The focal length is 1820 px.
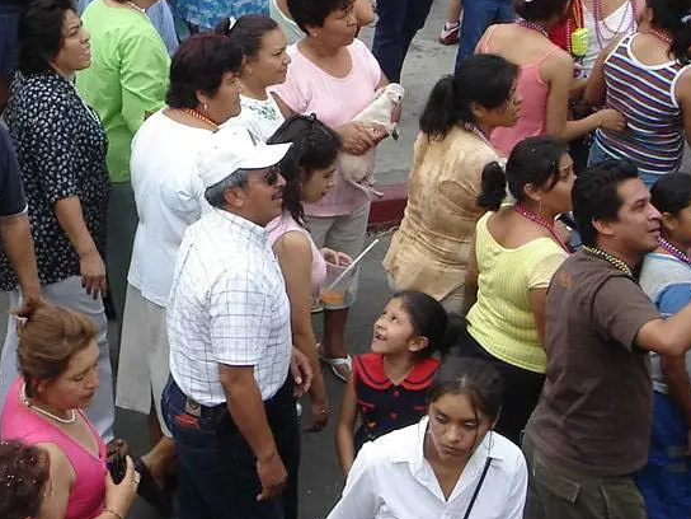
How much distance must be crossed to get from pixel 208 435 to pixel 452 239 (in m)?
1.46

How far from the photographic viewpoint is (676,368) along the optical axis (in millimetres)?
5694

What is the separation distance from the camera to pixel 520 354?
6.01 metres

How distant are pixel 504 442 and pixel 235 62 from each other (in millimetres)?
1736

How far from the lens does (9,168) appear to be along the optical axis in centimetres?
580

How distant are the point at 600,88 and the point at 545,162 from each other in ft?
6.15

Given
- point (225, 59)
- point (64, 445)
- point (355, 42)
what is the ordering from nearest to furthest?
point (64, 445) < point (225, 59) < point (355, 42)

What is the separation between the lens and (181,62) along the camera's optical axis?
6002mm

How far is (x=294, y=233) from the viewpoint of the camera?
582cm

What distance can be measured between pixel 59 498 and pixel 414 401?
4.43 ft

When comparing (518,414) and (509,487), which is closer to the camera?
(509,487)

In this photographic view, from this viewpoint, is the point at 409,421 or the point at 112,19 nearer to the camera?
the point at 409,421

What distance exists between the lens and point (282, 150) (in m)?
5.40

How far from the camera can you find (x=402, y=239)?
671cm

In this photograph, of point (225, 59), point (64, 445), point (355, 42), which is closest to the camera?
point (64, 445)

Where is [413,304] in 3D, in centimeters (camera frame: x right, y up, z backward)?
(20, -13, -550)

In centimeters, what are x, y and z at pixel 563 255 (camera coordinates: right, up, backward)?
(68, 2, -580)

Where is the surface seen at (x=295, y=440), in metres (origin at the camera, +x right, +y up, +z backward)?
(-0.16, -0.57, -5.80)

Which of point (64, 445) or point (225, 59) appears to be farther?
point (225, 59)

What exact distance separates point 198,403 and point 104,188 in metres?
1.31

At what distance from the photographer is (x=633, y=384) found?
546cm

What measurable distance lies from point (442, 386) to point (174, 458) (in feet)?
6.44

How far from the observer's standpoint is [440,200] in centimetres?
646
